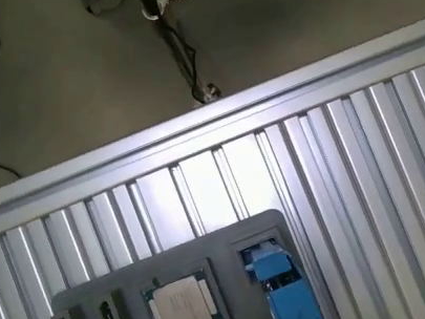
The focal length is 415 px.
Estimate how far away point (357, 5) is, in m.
1.199
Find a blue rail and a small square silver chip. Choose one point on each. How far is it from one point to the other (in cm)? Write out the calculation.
Blue rail: at (287, 298), depth ≈ 18.7 cm
Small square silver chip: at (185, 307), depth ≈ 32.4 cm
Offset across the image ≈ 8.0 cm
Depth offset = 32.4 - 18.7 = 13.7 cm
Total distance = √(offset across the image² + depth offset²) = √(8.0² + 13.7²) = 15.9 cm
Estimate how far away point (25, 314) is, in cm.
34.6
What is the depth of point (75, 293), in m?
0.340
